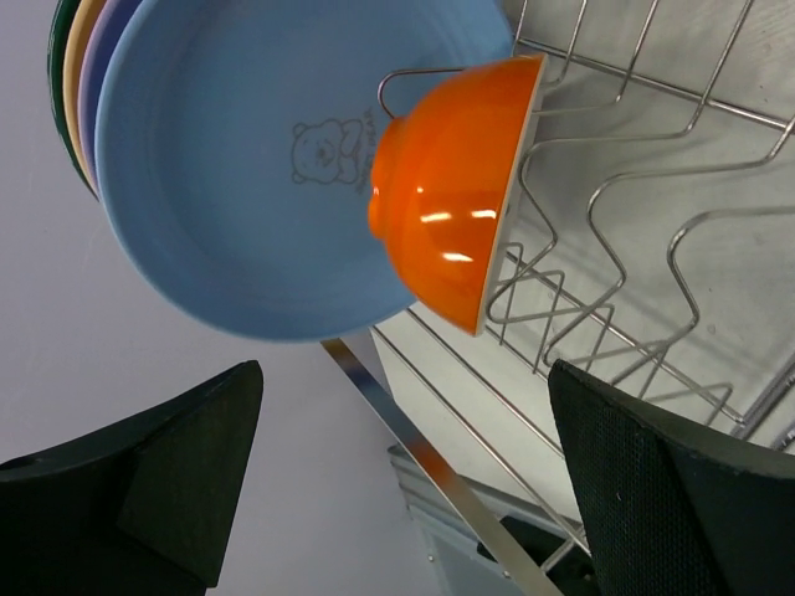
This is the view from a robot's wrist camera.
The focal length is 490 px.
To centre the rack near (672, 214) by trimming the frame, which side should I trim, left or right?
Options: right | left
left
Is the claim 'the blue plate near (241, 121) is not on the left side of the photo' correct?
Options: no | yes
no
